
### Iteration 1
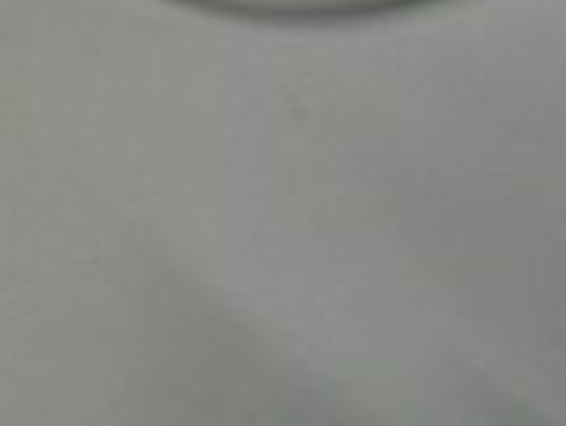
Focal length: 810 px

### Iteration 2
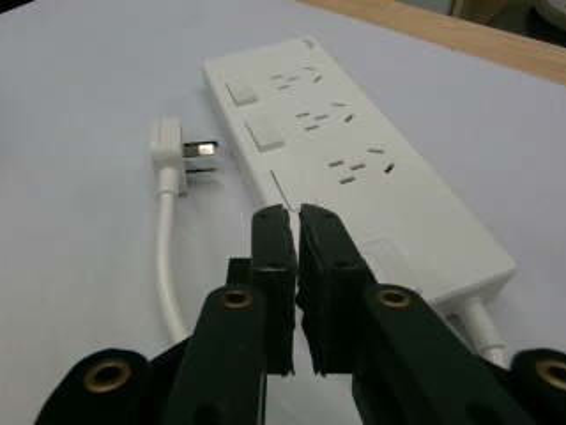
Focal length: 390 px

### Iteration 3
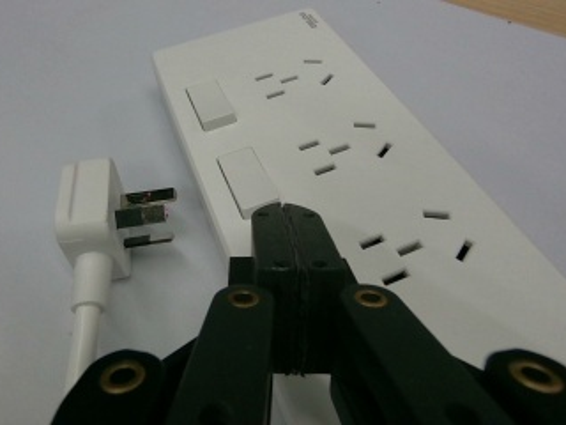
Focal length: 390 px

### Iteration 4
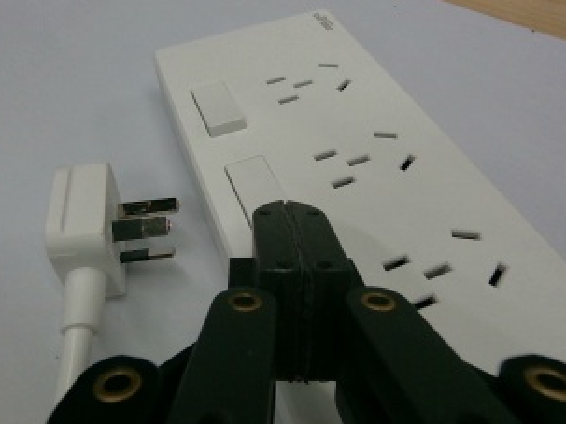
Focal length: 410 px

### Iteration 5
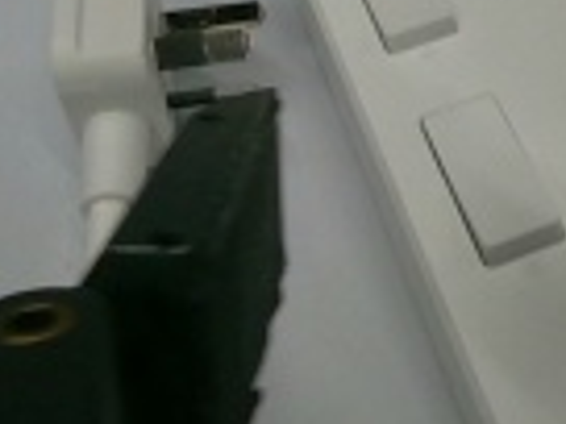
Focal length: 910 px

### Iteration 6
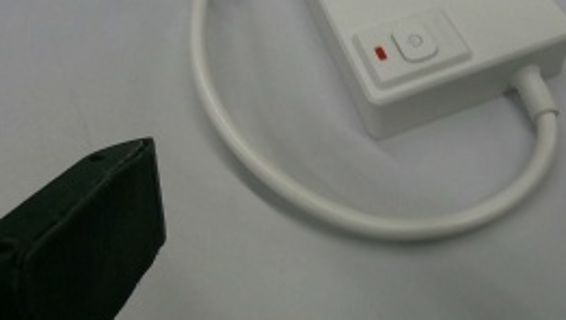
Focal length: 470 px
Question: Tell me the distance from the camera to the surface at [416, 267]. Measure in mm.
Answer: 158 millimetres

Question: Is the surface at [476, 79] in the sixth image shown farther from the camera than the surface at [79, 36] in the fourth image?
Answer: no

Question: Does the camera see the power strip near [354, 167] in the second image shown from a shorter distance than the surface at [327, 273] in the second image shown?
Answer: no

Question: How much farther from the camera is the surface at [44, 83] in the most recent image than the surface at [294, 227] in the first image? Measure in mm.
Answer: 79 millimetres

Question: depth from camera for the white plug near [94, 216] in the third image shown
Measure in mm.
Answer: 115 millimetres

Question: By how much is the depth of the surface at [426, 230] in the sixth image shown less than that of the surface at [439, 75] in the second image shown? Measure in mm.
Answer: 140 millimetres

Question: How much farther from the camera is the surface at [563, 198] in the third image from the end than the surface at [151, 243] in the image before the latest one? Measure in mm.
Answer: 86 millimetres

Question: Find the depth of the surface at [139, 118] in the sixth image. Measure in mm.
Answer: 213 millimetres

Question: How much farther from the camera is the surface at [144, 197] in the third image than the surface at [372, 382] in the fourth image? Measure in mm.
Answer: 76 millimetres

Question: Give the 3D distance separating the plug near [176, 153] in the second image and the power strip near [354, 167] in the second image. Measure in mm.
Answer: 93 millimetres

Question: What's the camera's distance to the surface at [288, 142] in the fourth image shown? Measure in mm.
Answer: 142 millimetres

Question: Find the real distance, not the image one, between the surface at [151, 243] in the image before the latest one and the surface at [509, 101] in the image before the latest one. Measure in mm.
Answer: 91 millimetres

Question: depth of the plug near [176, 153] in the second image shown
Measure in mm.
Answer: 200 millimetres

